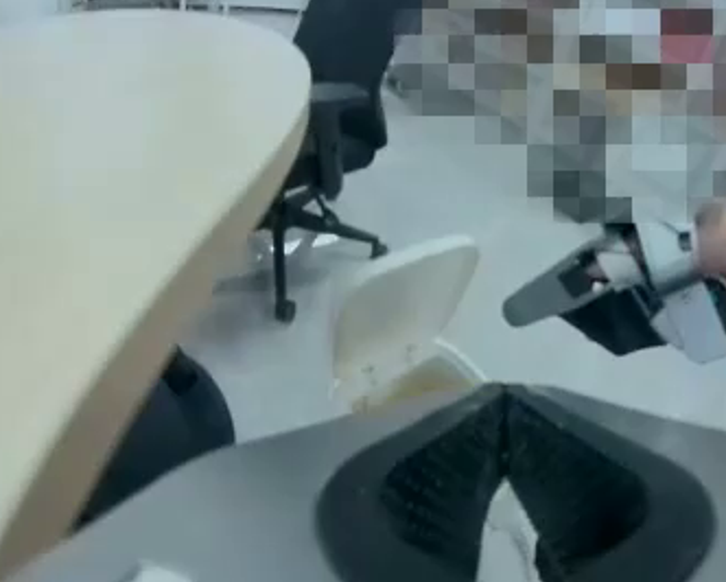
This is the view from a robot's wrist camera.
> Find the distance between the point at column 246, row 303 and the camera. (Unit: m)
0.994m
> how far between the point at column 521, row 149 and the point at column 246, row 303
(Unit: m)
2.005m
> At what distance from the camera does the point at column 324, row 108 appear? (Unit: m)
0.589m
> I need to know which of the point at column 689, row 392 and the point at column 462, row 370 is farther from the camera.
the point at column 689, row 392
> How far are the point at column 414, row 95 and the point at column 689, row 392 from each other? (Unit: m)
2.831m
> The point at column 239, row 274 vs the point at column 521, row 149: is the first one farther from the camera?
no
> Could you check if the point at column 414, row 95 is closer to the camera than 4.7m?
yes
